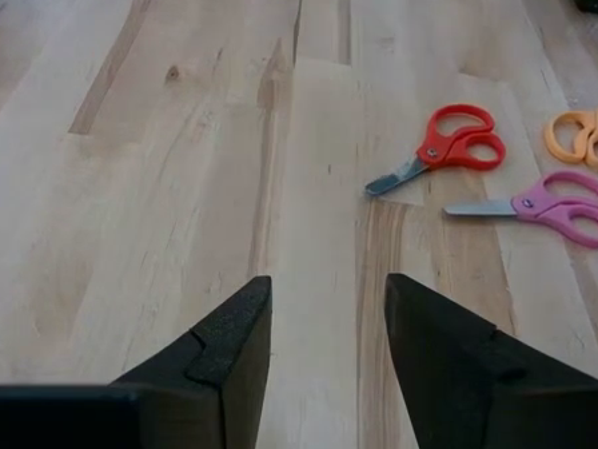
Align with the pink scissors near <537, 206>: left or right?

right

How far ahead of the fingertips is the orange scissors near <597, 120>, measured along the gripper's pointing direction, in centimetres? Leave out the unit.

23.0

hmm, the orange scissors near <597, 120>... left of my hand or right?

right

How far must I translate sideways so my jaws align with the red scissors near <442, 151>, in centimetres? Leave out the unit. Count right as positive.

8.7

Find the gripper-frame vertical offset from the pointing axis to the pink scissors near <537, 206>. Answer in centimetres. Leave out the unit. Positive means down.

2.9

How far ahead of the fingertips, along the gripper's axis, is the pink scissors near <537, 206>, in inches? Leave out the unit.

6.1

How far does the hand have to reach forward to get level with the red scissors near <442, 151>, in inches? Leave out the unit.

7.1

